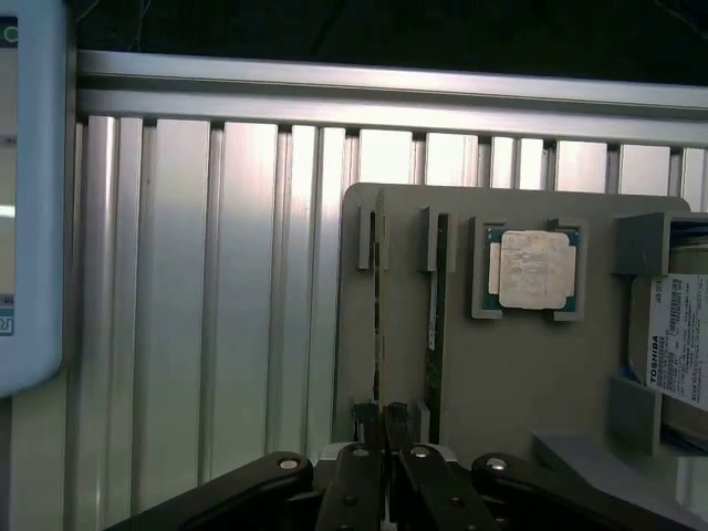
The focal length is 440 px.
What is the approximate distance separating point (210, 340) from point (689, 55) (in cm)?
137.3

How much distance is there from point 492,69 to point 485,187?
0.932 metres

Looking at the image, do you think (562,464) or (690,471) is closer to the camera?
(562,464)

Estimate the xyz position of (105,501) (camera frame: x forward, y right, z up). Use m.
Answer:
(0.257, -0.147, -0.138)

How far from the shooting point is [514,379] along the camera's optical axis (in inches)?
10.06

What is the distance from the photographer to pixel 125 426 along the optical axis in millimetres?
256

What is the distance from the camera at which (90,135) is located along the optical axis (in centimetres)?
25.3

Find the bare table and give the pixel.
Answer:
[221, 311]

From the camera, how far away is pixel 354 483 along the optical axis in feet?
0.302

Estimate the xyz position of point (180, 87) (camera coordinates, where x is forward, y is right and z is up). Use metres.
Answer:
(0.255, -0.101, 0.108)

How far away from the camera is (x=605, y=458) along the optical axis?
0.226 metres

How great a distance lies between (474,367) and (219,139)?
0.202 meters

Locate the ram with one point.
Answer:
(377, 311)

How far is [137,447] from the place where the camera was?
25.6cm

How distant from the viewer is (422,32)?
3.406 feet

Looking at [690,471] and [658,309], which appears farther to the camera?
[690,471]

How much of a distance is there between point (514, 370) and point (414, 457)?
0.170m

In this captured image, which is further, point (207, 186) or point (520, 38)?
point (520, 38)

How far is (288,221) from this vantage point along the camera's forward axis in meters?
0.258
